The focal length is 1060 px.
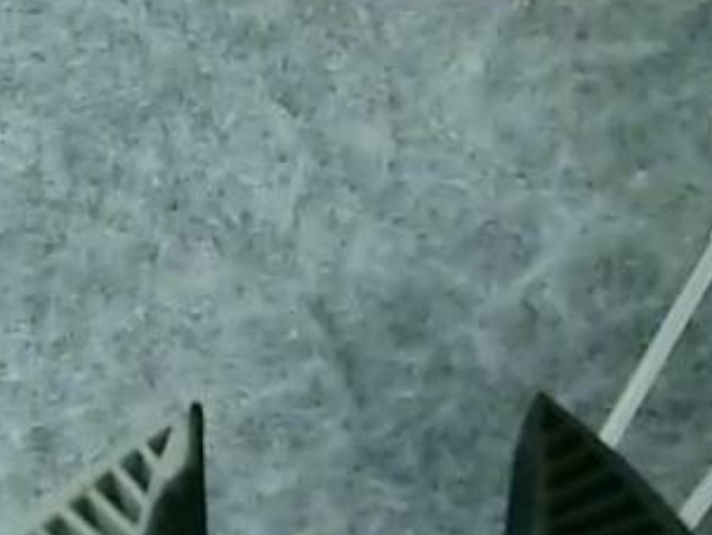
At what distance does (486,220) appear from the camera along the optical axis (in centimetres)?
17.9

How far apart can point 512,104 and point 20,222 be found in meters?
0.086

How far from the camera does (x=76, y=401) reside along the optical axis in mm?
170

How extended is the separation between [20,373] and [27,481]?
18mm

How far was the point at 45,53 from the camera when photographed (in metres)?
0.185

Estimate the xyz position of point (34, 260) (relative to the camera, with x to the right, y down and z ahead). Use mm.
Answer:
(-54, -1, 176)

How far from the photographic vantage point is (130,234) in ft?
0.582

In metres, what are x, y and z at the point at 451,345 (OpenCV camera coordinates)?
(0.016, 0.013, 0.174)

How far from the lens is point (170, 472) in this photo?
116mm

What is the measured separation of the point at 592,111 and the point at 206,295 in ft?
0.239

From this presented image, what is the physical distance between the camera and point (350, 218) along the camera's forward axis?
0.586ft

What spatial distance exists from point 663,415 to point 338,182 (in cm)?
6.6

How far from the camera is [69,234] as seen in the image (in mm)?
177

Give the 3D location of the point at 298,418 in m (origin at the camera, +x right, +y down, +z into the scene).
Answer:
(-0.009, 0.024, 0.170)

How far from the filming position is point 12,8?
187 mm

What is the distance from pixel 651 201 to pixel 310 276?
0.192 ft

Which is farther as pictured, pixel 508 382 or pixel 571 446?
pixel 508 382

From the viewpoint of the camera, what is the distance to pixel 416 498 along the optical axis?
168 mm

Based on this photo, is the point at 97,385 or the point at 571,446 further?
the point at 97,385

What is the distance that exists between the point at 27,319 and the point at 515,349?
0.080 metres
